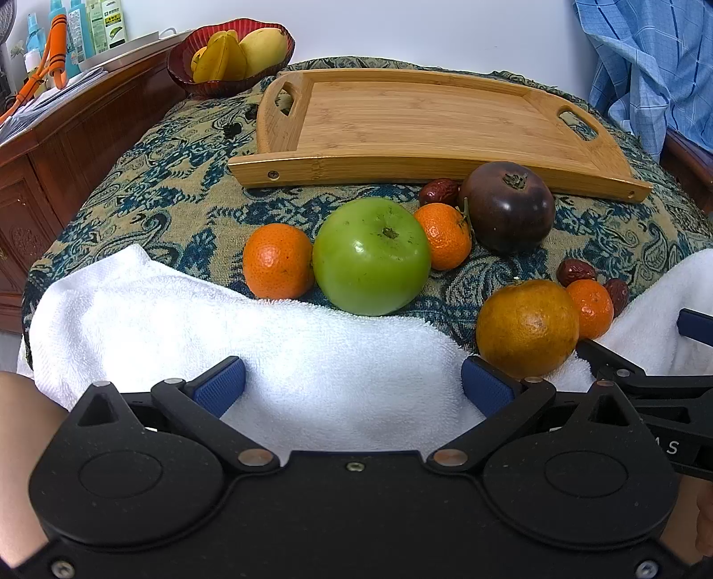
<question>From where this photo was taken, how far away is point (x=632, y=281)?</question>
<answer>0.192 metres</answer>
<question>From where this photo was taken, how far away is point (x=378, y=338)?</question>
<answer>0.154 metres</answer>
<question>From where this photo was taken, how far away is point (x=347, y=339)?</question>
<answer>0.154 metres</answer>
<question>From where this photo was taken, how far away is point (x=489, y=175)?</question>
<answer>0.192 metres</answer>
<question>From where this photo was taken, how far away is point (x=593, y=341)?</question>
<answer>0.147 metres</answer>
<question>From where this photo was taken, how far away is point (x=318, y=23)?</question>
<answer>0.573 metres</answer>
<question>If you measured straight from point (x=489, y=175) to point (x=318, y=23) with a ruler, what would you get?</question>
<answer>0.653 metres</answer>
